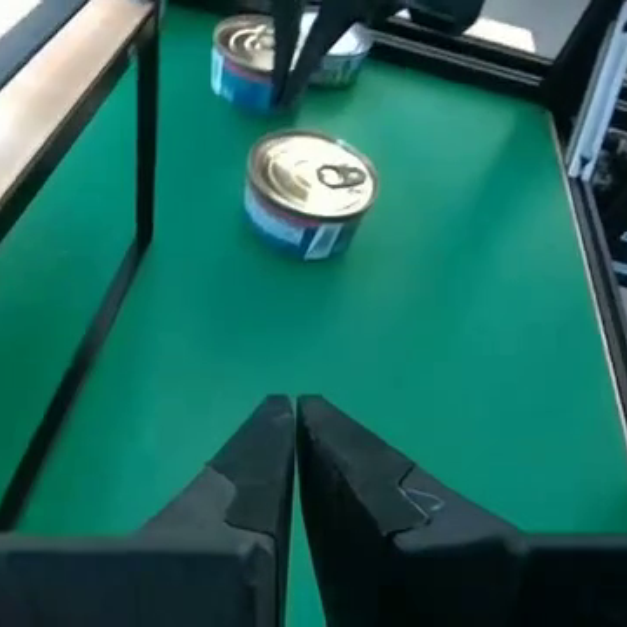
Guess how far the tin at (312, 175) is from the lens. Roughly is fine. Roughly 36 cm.
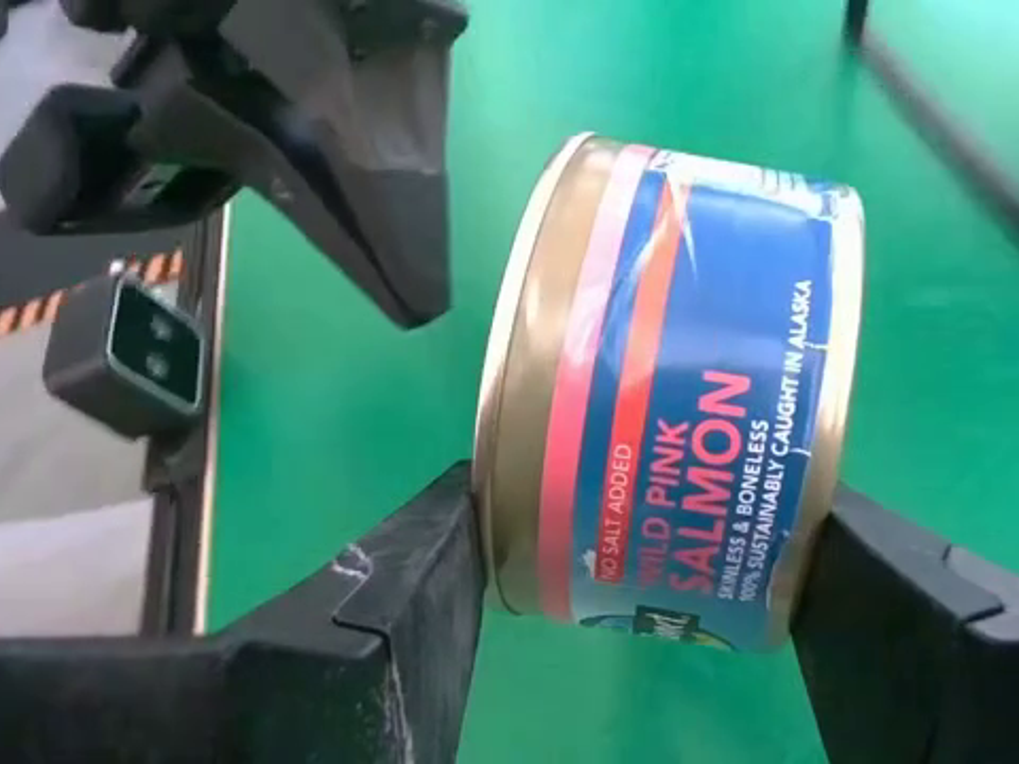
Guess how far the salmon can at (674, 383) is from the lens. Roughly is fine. Roughly 8 cm.
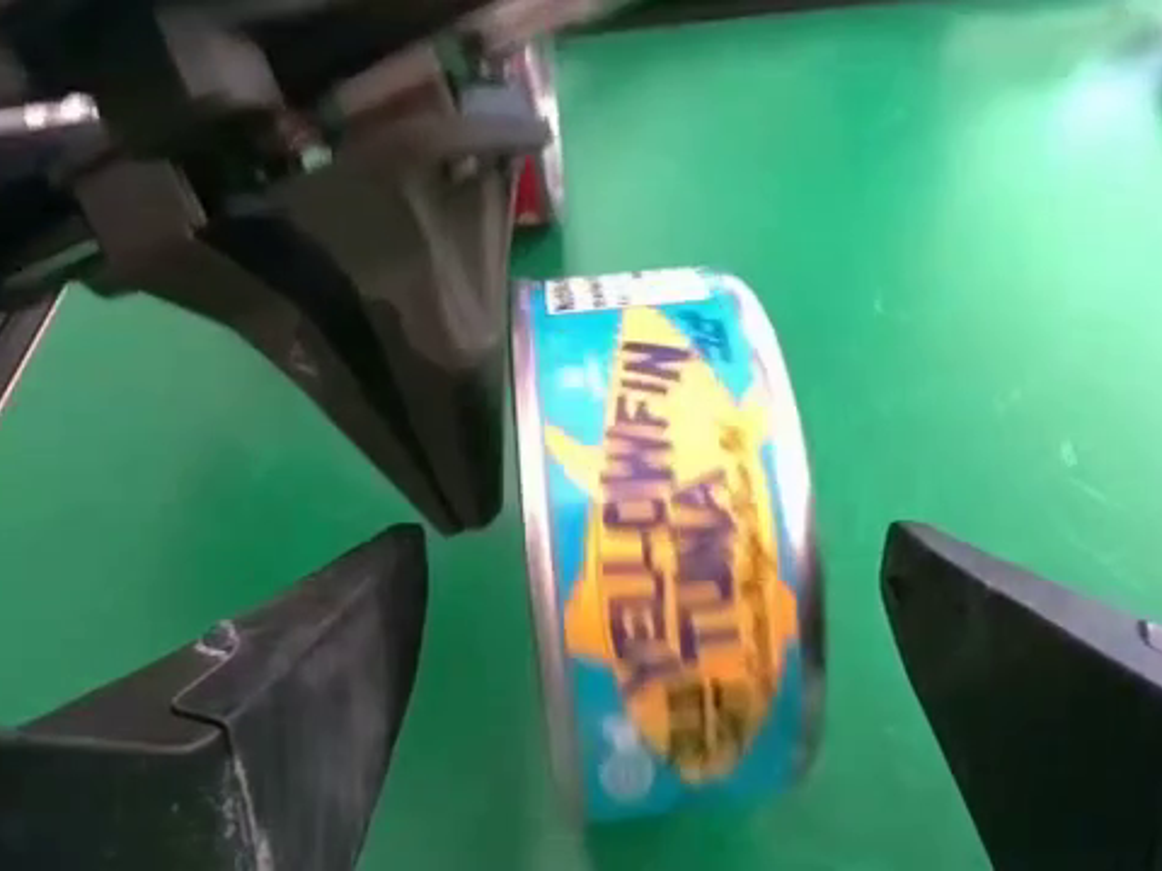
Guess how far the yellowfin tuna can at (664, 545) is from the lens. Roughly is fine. Roughly 10 cm.
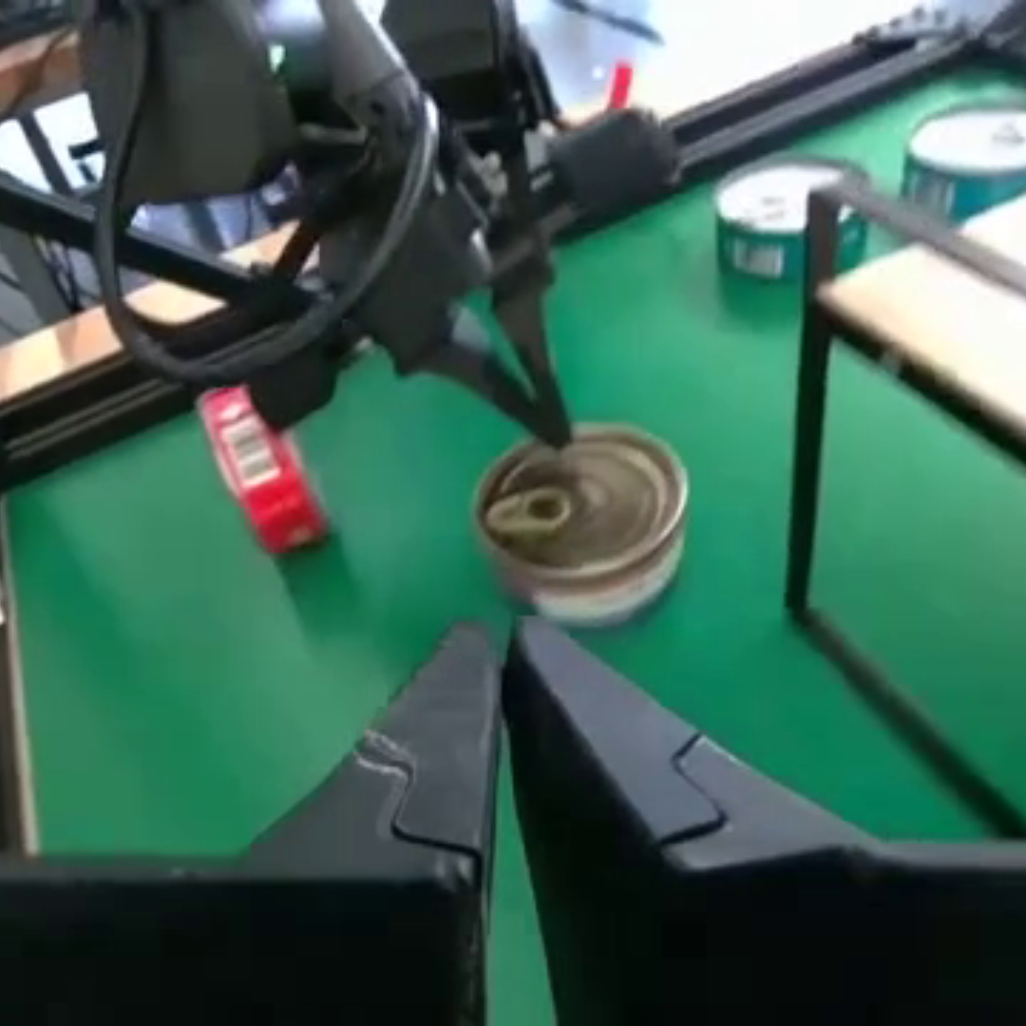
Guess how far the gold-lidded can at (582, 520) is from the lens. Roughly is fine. Roughly 39 cm.
